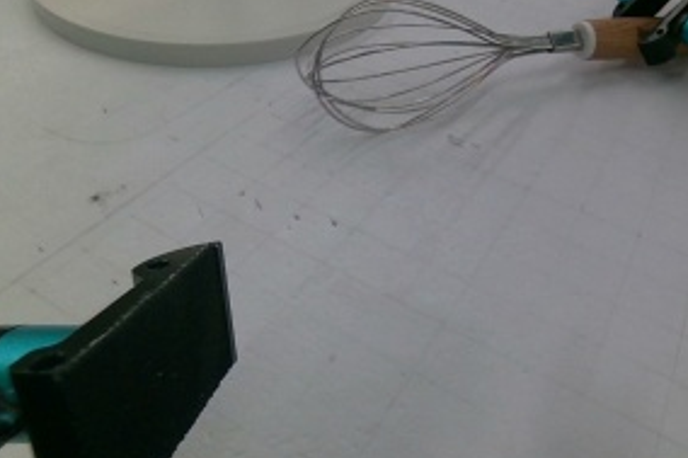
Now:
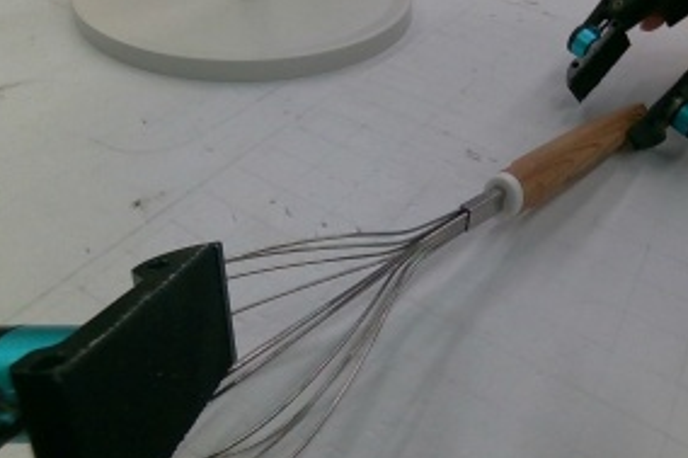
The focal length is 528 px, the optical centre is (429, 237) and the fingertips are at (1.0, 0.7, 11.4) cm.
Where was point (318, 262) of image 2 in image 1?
[289, 258]
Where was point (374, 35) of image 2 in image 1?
[351, 16]
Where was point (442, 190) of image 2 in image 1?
[422, 178]
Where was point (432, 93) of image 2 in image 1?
[412, 76]
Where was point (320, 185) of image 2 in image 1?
[293, 175]
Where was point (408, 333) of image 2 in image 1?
[385, 331]
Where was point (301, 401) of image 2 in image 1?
[273, 406]
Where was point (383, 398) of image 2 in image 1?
[358, 402]
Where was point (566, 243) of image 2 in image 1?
[553, 232]
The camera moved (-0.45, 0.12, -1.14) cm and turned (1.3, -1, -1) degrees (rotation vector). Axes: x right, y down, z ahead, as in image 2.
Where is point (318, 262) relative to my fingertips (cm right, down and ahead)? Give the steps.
Match in image 1: (289, 258)
Lens distortion: small
Without the rotation = (289, 258) rotated by (-1.3, 1, 1) degrees = (298, 268)
Shift in x = 298 - 318 = -20 px
Pixels from centre = 298 - 429 = -131 px
Depth = (focal length · move right - pixels from centre · move ahead) / shift = (528 · (-0.45) - (-131) · (-1.14)) / (-20) = (-237.6 - 149.34) / (-20) = -386.94 / (-20) = 19.3 cm
Right of the camera = (x - centre x) · depth / focal length = (318 - 429) · 19.3 / 528 = -4.1 cm
Down from the camera = (y - centre y) · depth / focal length = (262 - 237) · 19.3 / 528 = 0.9 cm
From the fingertips = (right, down, depth) - fingertips = (-4.1, 0.9, 19.3) - (1.0, 0.7, 11.4) = (-5.1, 0.2, 7.9) cm
Between the fingers? no
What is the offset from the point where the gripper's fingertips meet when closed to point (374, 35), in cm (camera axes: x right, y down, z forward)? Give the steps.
Match in image 1: (351, 16)
Lens distortion: small
Without the rotation = (351, 16) rotated by (-1.3, 1, 1) degrees = (365, 29)
Shift in x = 365 - 374 = -9 px, too small to triangulate
Depth by eye ≈ 31.4 cm
Right of the camera = (x - centre x) · depth / focal length = (374 - 429) · 31.4 / 528 = -3.3 cm
Down from the camera = (y - centre y) · depth / focal length = (35 - 237) · 31.4 / 528 = -12.0 cm
From the fingertips = (right, down, depth) - fingertips = (-3.3, -12.0, 31.4) - (1.0, 0.7, 11.4) = (-4.3, -12.7, 20.0) cm
Between the fingers? no
